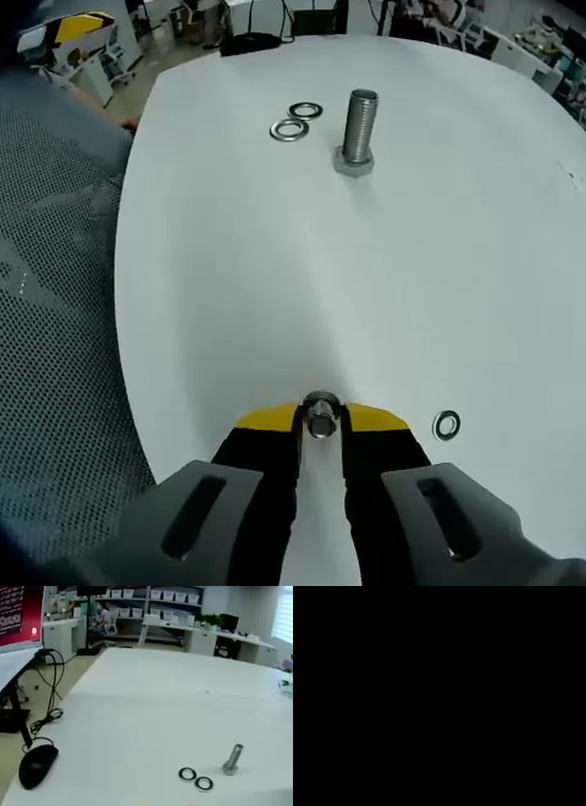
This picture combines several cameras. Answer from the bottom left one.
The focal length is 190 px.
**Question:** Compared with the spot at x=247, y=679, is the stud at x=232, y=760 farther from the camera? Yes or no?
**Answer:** No.

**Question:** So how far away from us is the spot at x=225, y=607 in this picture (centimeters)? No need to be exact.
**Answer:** ~450 cm.

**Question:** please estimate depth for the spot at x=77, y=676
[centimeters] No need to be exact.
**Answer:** ~286 cm.

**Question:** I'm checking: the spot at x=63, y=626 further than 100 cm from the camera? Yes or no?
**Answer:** Yes.

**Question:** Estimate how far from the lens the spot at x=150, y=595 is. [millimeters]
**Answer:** ~4652 mm.

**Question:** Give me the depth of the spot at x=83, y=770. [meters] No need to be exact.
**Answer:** ~0.34 m.

